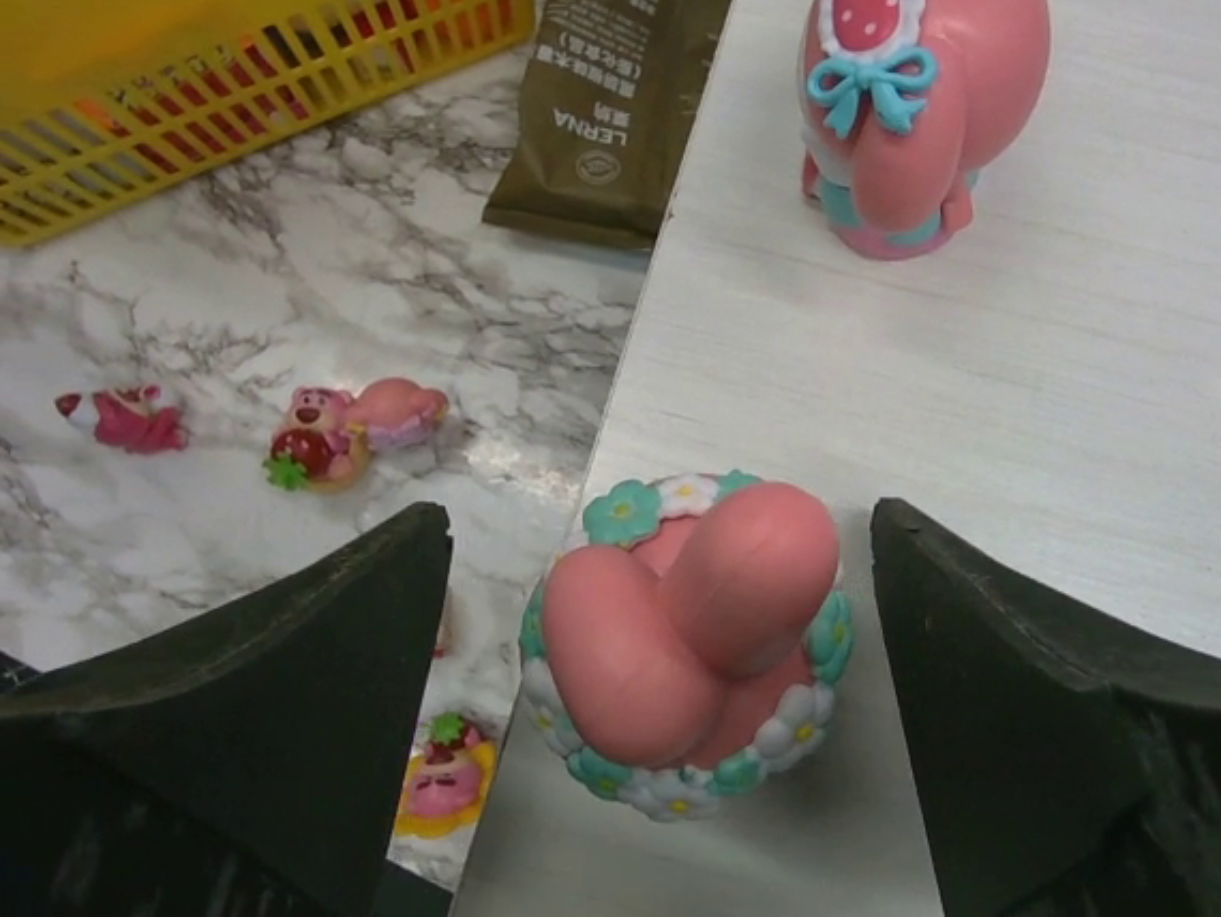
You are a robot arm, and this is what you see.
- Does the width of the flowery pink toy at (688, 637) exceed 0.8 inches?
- yes
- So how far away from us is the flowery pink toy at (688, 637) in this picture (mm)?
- 93 millimeters
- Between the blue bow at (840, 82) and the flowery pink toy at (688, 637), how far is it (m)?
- 0.081 meters
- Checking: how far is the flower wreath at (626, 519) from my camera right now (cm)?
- 10.9 centimeters
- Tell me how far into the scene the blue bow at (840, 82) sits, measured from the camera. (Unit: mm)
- 122 millimeters
